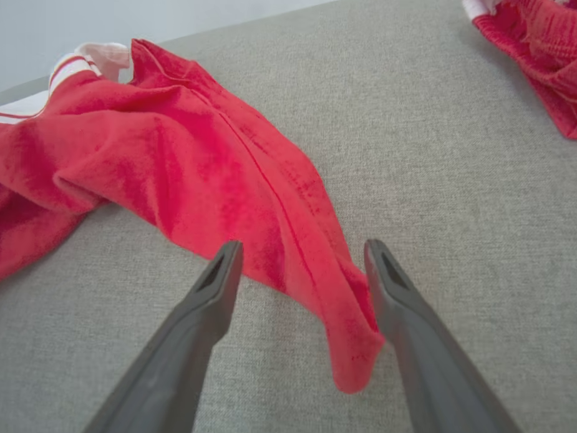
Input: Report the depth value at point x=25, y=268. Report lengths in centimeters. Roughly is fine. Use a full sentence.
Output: The camera is separated from point x=25, y=268 by 20 cm.
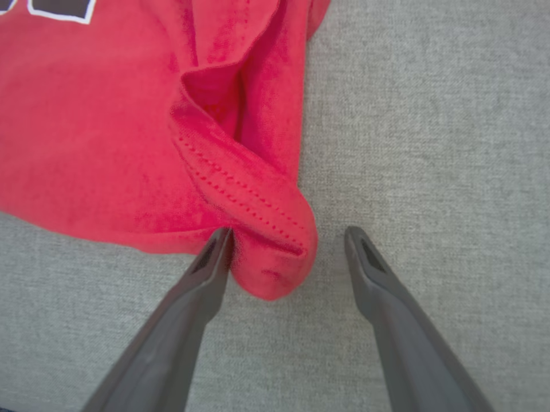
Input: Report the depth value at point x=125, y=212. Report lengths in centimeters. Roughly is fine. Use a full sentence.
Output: The camera is separated from point x=125, y=212 by 11 cm.
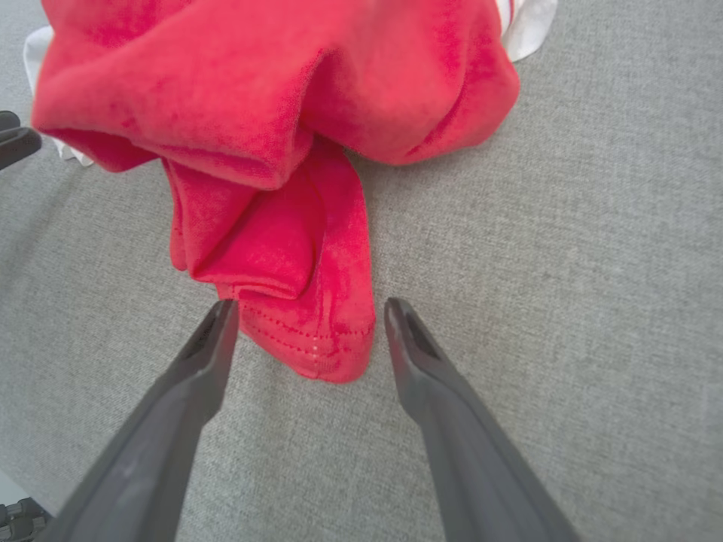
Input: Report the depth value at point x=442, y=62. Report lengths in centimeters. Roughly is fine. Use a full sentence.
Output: The camera is separated from point x=442, y=62 by 10 cm.
